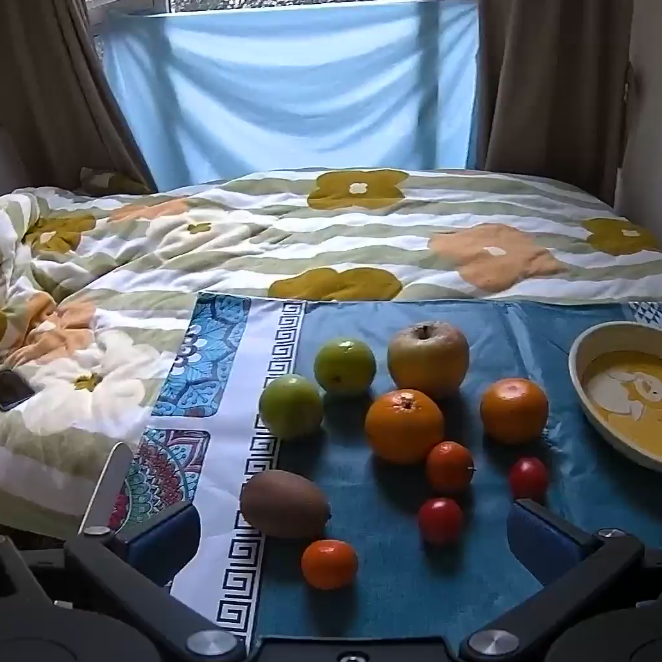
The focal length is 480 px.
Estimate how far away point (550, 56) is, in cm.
115.1
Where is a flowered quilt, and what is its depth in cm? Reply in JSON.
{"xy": [74, 292], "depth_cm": 99.3}
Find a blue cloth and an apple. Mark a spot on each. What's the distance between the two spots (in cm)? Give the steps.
Blue cloth: pixel (369, 83), depth ≈ 142.0 cm
Apple: pixel (426, 355), depth ≈ 39.9 cm
Gap across the image ≈ 106.2 cm
Depth gap = 142.0 - 39.9 = 102.1 cm
Straight-line distance = sqrt(gap across the image^2 + depth gap^2) = sqrt(106.2^2 + 102.1^2) = 147.3 cm
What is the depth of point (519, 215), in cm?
113.7
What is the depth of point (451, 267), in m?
0.962
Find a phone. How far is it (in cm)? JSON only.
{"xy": [6, 387], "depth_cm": 75.6}
